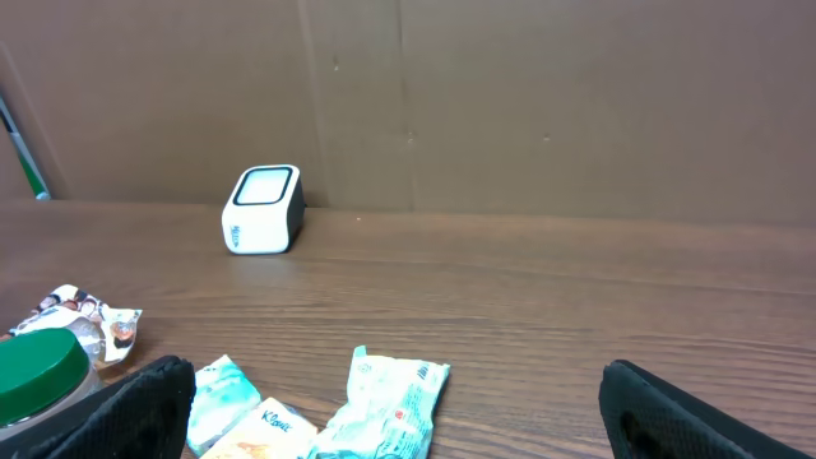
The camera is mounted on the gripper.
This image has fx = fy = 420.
In the wrist camera image, does the gripper need to move up or down to point straight at the teal packet at [227, 395]? Down
Test item: indicate whether the teal packet at [227, 395] is located left or right of the gripper. Left
So is the jar at [49, 378] left of the fingers, or right of them? Left
Along the tool's pointing axis, how far past the tip is the jar at [49, 378]? Roughly is fine. 12 centimetres
Along the approach axis only, how far from the fingertips to the teal packet at [227, 395]? Roughly is fine. 14 centimetres
